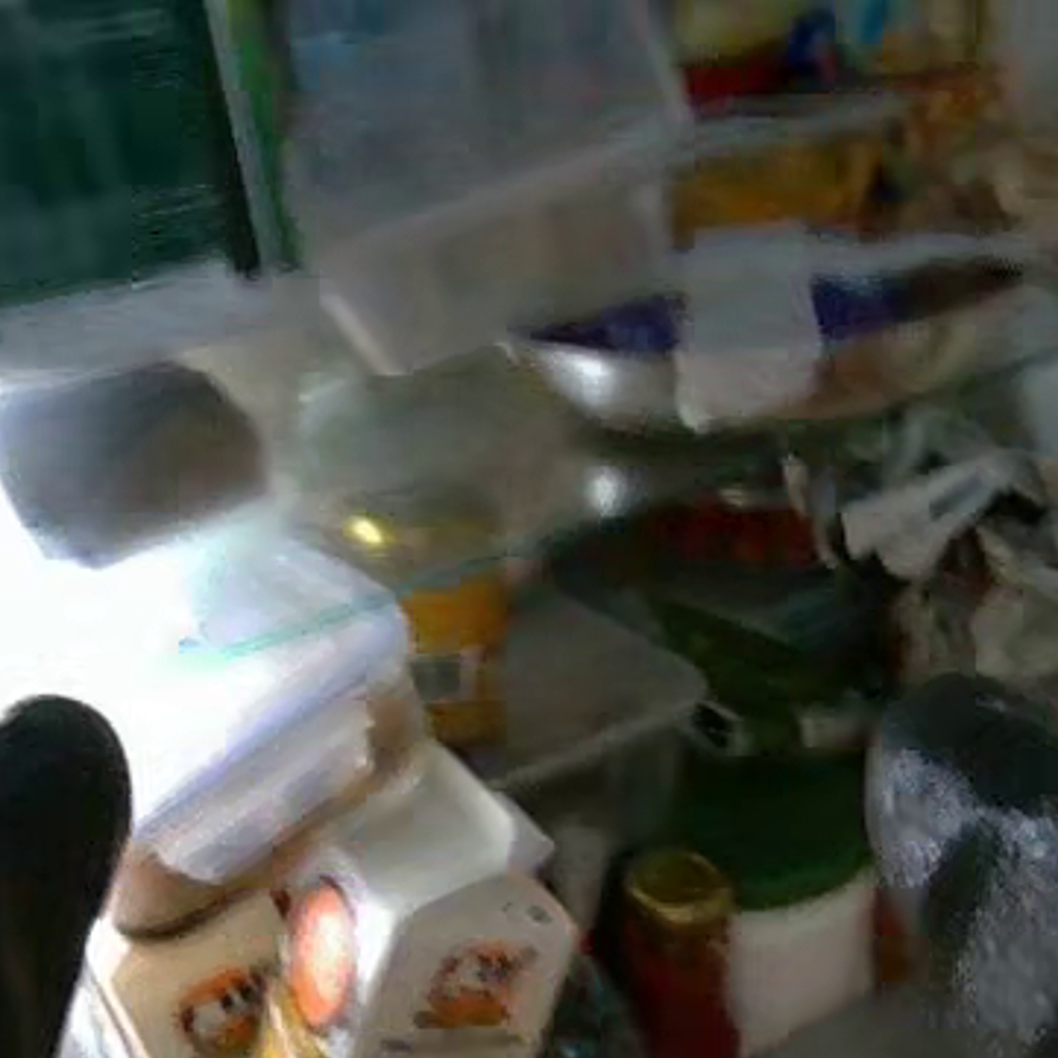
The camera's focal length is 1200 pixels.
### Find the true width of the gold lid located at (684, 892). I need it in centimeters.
3.8 cm.

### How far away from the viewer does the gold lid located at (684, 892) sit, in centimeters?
43.0 cm.

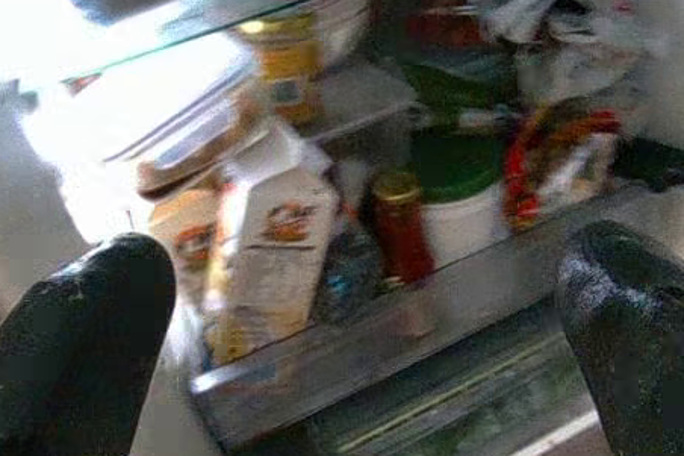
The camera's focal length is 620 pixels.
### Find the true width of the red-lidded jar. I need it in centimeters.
3.7 cm.

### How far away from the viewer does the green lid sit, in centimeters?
51.5 cm.

